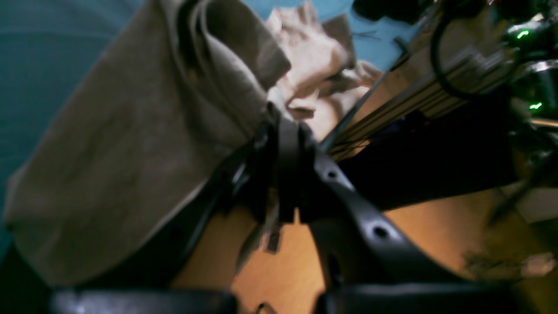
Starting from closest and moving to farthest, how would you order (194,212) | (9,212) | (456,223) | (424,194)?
(194,212) → (9,212) → (424,194) → (456,223)

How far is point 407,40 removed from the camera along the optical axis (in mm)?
602

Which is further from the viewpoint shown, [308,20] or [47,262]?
[308,20]

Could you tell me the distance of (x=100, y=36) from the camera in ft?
0.77

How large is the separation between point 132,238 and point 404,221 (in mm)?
1574

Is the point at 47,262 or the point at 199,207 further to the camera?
the point at 47,262

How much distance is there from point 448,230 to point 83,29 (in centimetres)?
200.5

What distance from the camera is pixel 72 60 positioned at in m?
0.22

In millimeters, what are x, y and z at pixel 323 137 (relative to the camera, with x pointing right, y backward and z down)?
(53, -313, -30)

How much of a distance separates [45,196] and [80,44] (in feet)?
0.52

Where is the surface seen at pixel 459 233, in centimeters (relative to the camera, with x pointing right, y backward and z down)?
(123.3, -165.0, 51.6)

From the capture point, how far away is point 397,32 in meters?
0.60

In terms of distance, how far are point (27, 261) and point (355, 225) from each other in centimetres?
21.8

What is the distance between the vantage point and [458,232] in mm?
1645

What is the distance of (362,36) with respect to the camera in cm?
50.7

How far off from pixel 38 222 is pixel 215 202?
0.17 m

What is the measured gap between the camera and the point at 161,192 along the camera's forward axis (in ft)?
0.57

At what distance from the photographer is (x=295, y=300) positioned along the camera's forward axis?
3.189 feet

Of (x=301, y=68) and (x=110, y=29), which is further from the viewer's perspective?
(x=301, y=68)

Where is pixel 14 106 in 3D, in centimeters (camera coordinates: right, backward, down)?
(-21.6, -18.5, -4.3)

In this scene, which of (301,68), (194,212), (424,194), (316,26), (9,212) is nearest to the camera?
(194,212)

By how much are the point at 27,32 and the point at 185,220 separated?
284 mm

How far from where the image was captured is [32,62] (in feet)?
0.66
